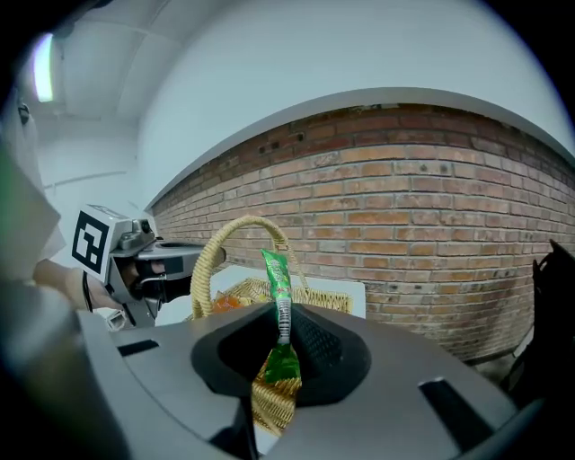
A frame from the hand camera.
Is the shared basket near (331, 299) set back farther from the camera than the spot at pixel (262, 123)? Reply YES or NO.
NO

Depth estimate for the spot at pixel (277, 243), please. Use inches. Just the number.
7.6

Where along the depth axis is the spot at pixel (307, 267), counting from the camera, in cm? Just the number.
63.3

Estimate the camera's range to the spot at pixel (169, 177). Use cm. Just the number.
79.5

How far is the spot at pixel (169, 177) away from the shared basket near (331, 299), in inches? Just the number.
49.6

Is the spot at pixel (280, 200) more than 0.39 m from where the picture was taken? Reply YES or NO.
YES

